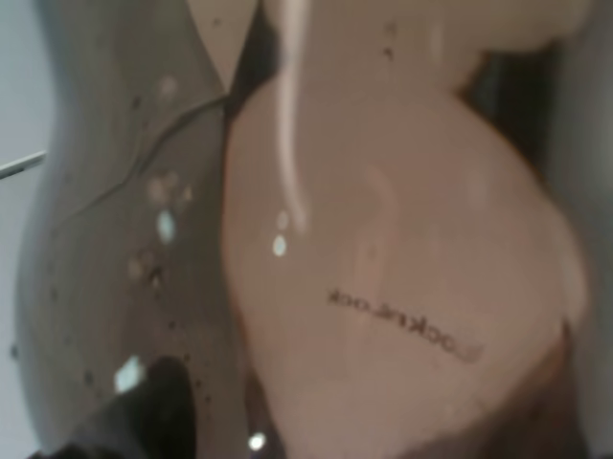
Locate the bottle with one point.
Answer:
[383,288]

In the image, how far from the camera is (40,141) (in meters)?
0.42

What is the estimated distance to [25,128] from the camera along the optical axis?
0.42m

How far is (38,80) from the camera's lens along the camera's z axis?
1.413ft
